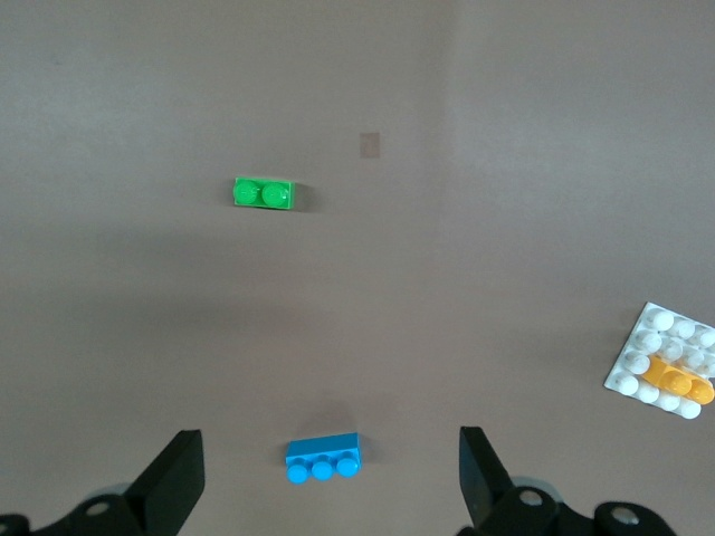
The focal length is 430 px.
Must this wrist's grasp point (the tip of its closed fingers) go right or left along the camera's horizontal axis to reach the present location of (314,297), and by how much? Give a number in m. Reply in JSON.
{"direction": "left", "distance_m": 0.049}

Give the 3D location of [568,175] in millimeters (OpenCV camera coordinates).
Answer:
(255, -119, 530)

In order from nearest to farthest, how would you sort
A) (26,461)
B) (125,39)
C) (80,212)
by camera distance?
(125,39) → (80,212) → (26,461)

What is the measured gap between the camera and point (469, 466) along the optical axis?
14.2 cm

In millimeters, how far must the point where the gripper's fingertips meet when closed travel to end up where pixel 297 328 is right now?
399

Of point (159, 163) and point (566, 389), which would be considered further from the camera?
point (566, 389)

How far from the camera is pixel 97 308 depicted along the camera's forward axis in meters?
0.546

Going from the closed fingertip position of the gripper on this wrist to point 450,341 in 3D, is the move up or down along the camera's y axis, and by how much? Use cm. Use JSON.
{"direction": "down", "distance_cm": 2.7}

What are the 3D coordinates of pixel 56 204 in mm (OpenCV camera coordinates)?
(-370, -83, 521)

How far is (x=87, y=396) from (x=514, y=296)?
0.574 metres

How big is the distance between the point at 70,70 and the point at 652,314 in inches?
30.36

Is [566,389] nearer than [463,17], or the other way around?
[463,17]

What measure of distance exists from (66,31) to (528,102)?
53.9 centimetres

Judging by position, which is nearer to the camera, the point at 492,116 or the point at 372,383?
the point at 492,116

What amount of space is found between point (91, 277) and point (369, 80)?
41.8 centimetres

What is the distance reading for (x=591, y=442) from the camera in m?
0.597

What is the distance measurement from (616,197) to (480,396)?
308 mm

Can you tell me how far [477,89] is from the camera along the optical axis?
50.9 centimetres

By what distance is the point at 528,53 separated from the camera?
19.80 inches

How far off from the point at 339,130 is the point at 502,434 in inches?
17.95

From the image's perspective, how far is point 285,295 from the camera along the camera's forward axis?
54.9cm

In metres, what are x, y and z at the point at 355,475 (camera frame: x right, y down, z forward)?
(-0.007, 0.280, 0.597)

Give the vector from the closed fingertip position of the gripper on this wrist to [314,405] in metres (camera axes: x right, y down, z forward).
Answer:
(-0.052, 0.115, 0.412)

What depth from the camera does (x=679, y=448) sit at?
0.602m

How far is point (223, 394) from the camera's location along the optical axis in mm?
571

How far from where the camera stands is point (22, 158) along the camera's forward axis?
1.674 feet

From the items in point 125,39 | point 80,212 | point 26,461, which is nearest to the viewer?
point 125,39
